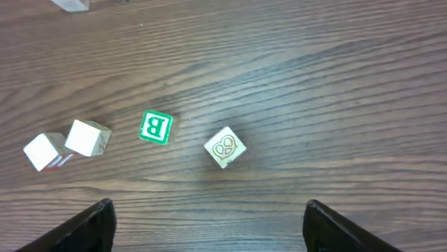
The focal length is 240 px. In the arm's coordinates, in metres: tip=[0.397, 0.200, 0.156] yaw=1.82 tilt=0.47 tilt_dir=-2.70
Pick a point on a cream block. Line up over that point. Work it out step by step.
Cream block: at (225, 147)
Where the gripper would land: (222, 166)
Offset right in the picture ≈ 0.003 m
Offset up in the picture ≈ 0.018 m
Picture right, in the arm's axes = (cos(yaw), sin(yaw)) = (cos(1.82), sin(1.82)) = (-0.247, 0.969)
Picture up, in the arm's axes = (-sin(yaw), cos(yaw)) = (-0.969, -0.247)
Move = offset right * picture right + offset up * picture up = 0.003 * (-0.247, 0.969) + 0.018 * (-0.969, -0.247) = (-0.018, -0.002) m
New position = tip + move = (0.397, 0.200) + (-0.018, -0.002) = (0.379, 0.198) m
Distance to move = sqrt((-0.018)^2 + (-0.002)^2) = 0.018 m
Already lined up (within 0.02 m)? 0.018 < 0.02, so yes
